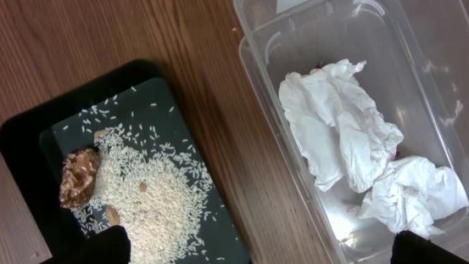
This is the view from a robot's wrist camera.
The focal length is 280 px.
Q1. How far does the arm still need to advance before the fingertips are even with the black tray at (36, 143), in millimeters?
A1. around 209 millimeters

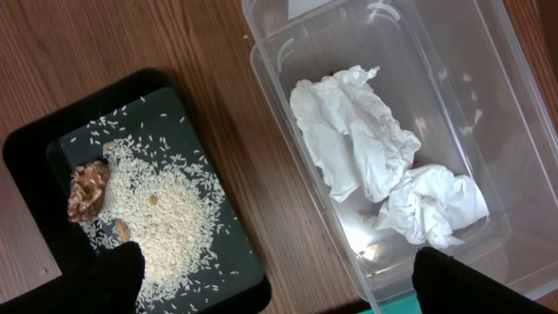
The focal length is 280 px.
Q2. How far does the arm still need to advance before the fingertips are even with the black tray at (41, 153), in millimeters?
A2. around 210 millimeters

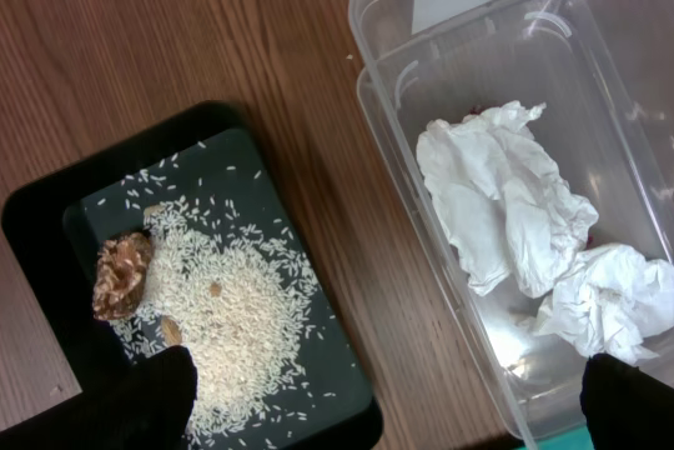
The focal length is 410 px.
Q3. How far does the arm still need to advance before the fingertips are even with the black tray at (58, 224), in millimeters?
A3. around 207 millimeters

